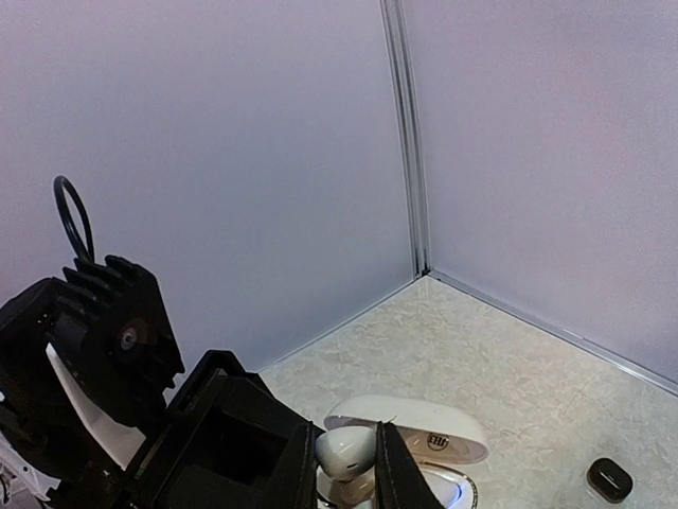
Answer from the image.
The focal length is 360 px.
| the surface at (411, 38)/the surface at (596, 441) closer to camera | surface at (596, 441) |
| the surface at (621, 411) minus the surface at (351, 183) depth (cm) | -29 |
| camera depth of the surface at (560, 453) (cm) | 37 |
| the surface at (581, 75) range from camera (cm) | 38 |
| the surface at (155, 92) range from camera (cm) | 42 |
